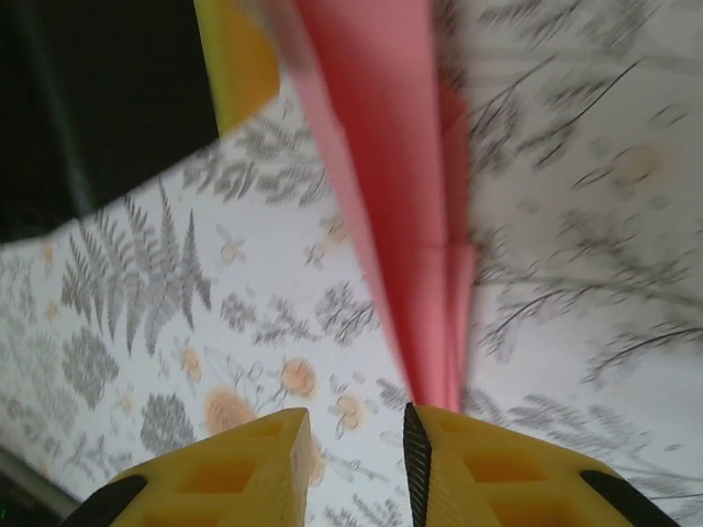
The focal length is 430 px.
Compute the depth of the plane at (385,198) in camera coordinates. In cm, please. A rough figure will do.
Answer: Maybe 15 cm.
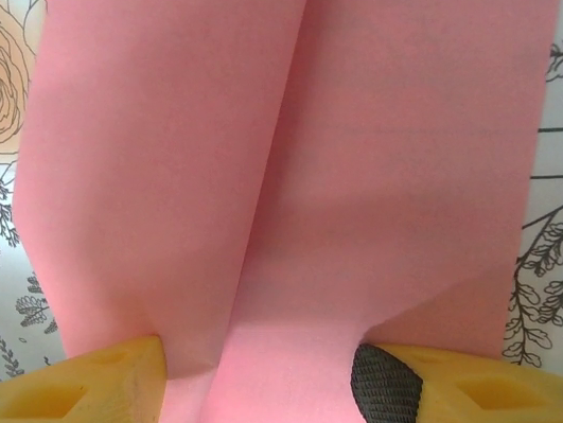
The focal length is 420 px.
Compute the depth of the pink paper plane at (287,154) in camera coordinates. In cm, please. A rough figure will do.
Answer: Maybe 8 cm.
